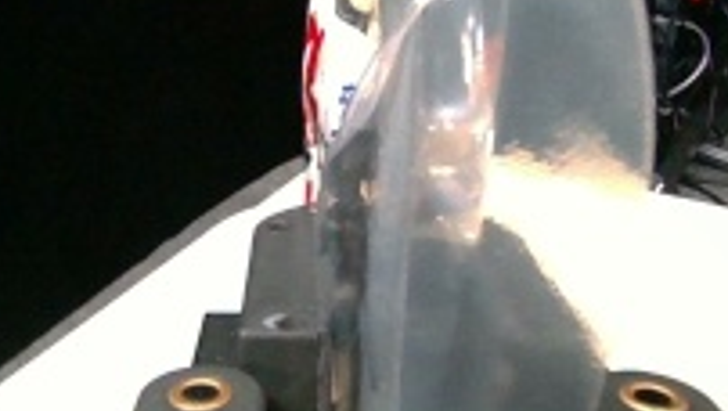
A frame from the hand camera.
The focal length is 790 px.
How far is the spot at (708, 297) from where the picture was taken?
32.2 centimetres
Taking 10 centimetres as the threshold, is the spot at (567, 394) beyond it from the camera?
nope
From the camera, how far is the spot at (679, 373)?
29.0 centimetres
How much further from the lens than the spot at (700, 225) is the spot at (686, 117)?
116.1 centimetres
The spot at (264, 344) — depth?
8.2 centimetres
